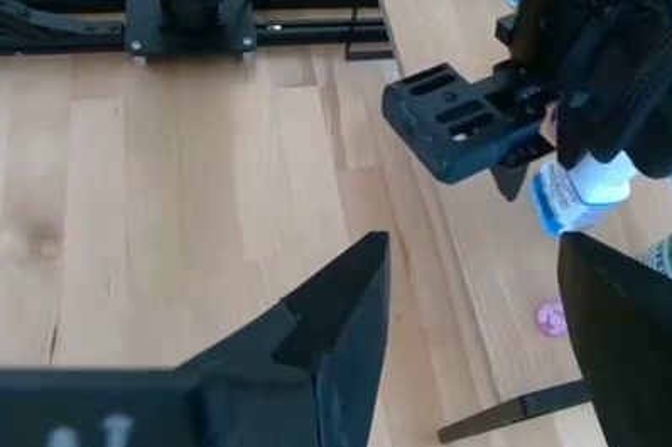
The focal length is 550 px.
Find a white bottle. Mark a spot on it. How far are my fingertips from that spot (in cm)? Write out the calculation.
Where the fingertips would meet: at (471, 256), depth ≈ 10.9 cm
White bottle: at (581, 193), depth ≈ 36.2 cm
Ahead = object depth − fingertip depth = 36.2 − 10.9 = 25.3 cm
Right of the fingertips ≈ 9.8 cm
Down from the fingertips ≈ 0.1 cm
Straight-line distance = √(ahead² + right² + down²) = √(25.3² + 9.8² + 0.1²) = 27.1 cm
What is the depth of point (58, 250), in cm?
44.7
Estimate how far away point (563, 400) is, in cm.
29.4
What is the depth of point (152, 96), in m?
0.542
